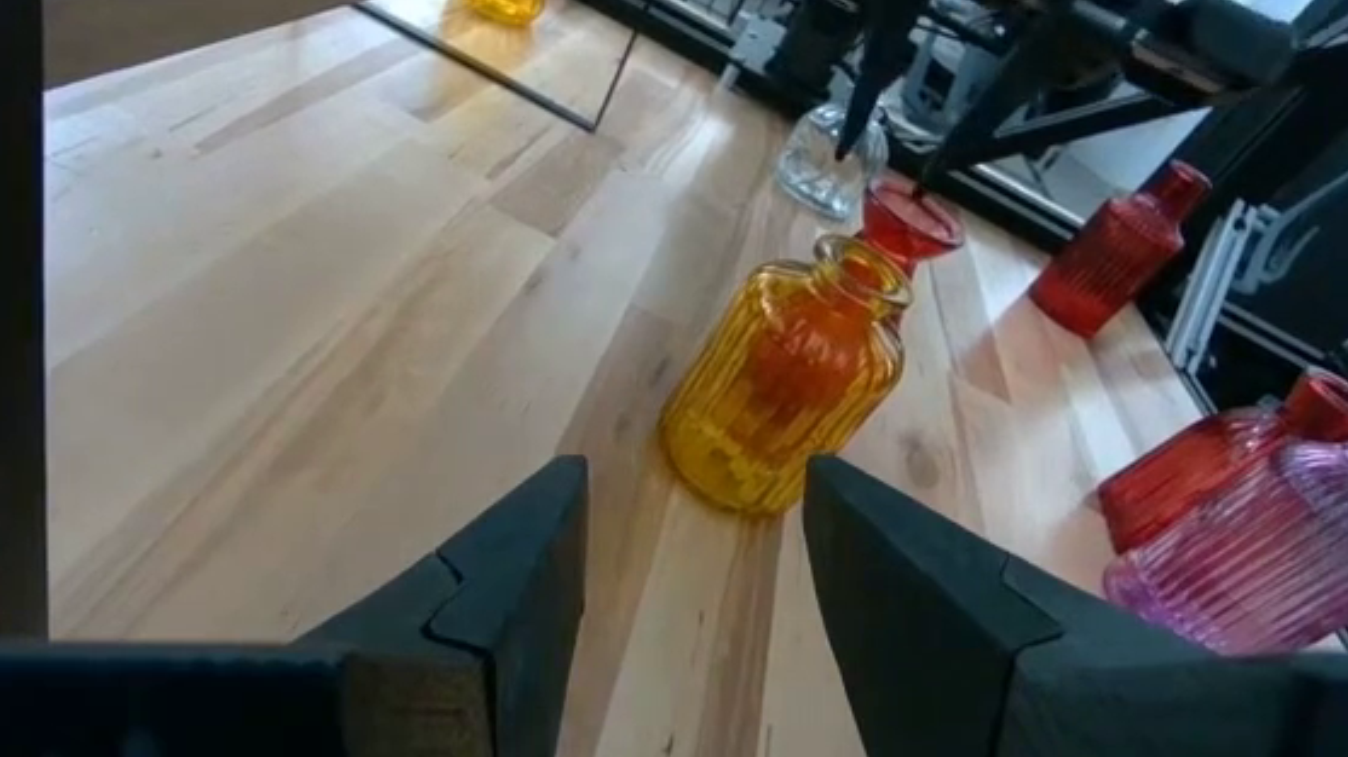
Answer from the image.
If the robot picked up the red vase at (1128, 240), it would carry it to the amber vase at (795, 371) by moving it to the left in the frame.
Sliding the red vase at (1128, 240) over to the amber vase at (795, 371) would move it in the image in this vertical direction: down.
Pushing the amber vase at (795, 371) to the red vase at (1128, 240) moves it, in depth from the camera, farther
